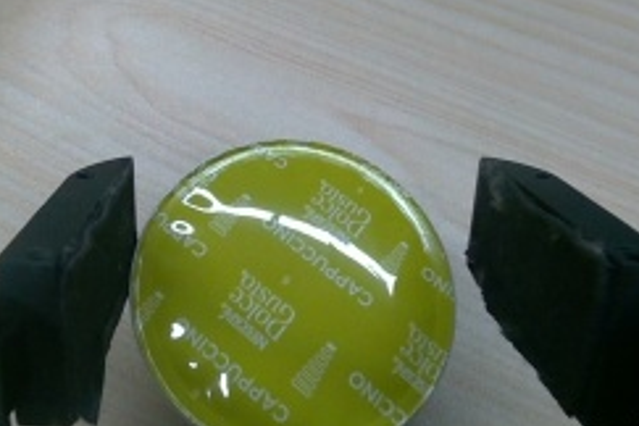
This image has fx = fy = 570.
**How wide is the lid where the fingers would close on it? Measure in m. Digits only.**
0.045

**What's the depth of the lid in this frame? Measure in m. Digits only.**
0.079

